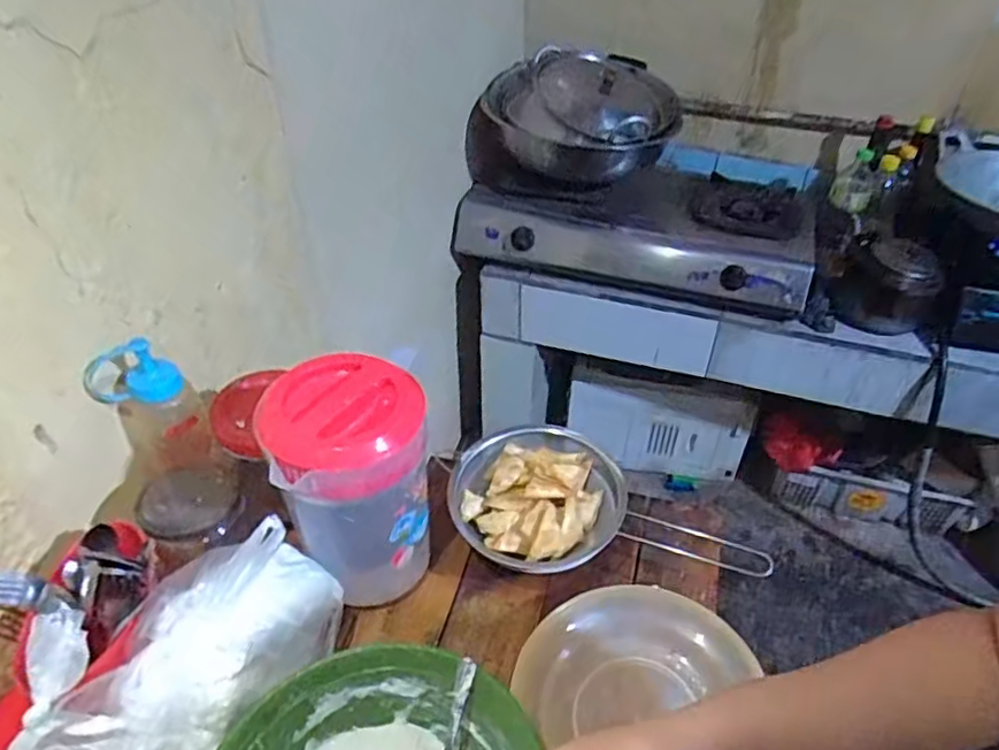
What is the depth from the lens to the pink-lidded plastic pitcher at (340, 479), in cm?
61.6
